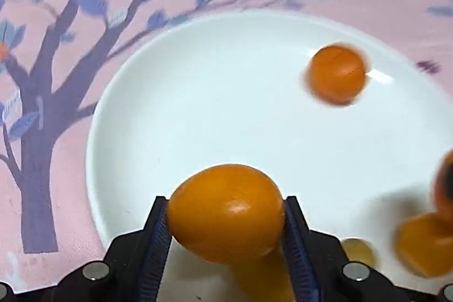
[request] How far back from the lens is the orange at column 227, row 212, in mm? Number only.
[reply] 100
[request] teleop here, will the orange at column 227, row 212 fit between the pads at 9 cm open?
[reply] Yes.
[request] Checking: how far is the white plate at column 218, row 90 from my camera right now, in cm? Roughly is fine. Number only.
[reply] 23
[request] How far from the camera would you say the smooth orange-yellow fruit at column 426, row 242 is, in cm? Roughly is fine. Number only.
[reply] 15
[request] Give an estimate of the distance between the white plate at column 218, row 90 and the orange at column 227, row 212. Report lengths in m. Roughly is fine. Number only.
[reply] 0.14
